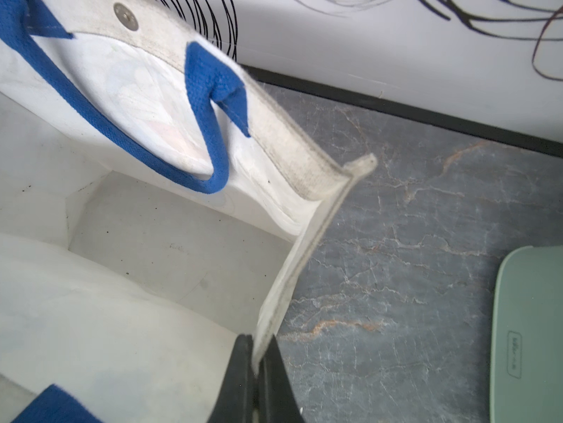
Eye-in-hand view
[INFO] nearest to cam (the point at [24, 77]|the point at [406, 352]): point at [24, 77]
[INFO] viewer distance to the point at [194, 103] (m): 0.114
[INFO] the point at [157, 219] depth estimate (m): 0.318
[INFO] more remote of the point at [257, 381] and the point at [303, 391]: point at [303, 391]
[INFO] range to the point at [292, 366] (m): 0.290
[INFO] Euclidean the point at [194, 103]–the point at [292, 366] (m): 0.291
